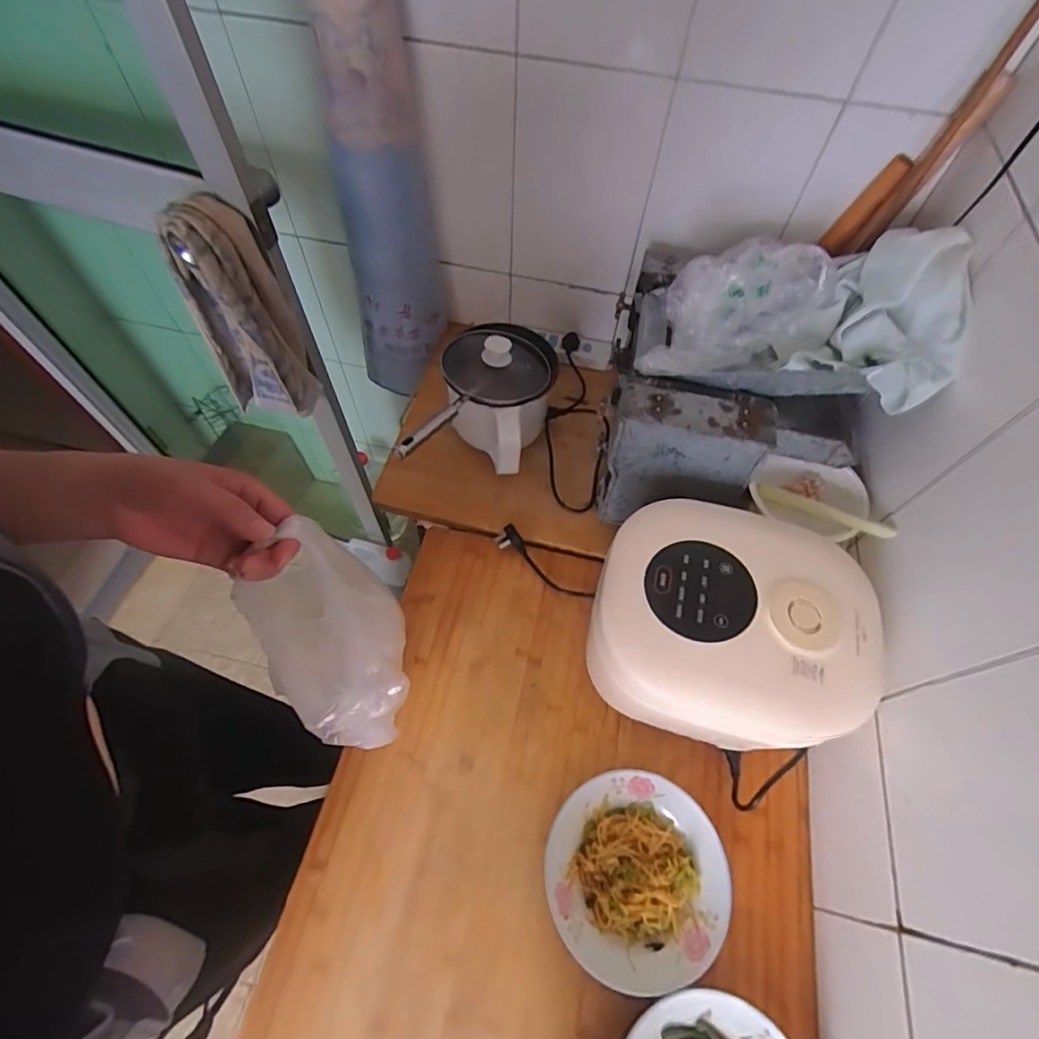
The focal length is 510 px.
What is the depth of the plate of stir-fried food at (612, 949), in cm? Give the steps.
Edge pixels: (636, 770), (638, 998)
Physical size ≈ 25.0 cm
Size in the image = √((638 - 636)² + (998 - 770)²) = 228 px
Depth = focal length × physical size / size in the image = 510 × 25.0 / 228 = 55.9 cm
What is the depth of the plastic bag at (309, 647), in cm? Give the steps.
Edge pixels: (234, 579), (380, 748)
Physical size ≈ 20.0 cm
Size in the image = √((380 - 234)² + (748 - 579)²) = 223 px
Depth = focal length × physical size / size in the image = 510 × 20.0 / 223 = 45.7 cm
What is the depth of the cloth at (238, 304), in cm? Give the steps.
Edge pixels: (197, 192), (297, 414)
Physical size ≈ 33.1 cm
Size in the image = √((297 - 197)² + (414 - 192)²) = 243 px
Depth = focal length × physical size / size in the image = 510 × 33.1 / 243 = 69.5 cm
